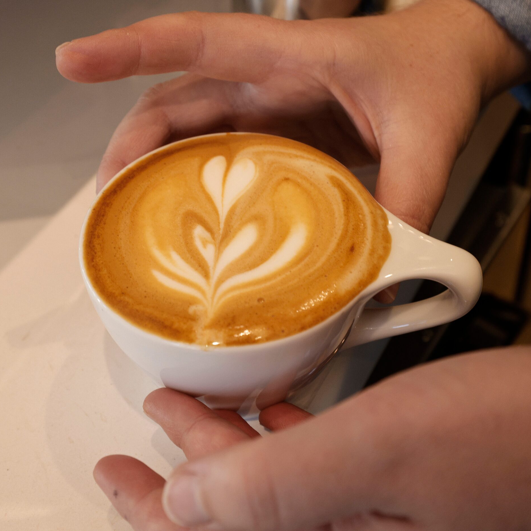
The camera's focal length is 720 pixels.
Tell me how far into the scene the cup rim sits, measured from the camera. Use m.
Around 0.214 metres
the cup rim how wide
Use m.
Around 0.083 metres
Do you know how wide the cup handle is? Use m.
Around 0.041 metres
The white ceramic cup: how wide? Use m.
Around 0.087 metres
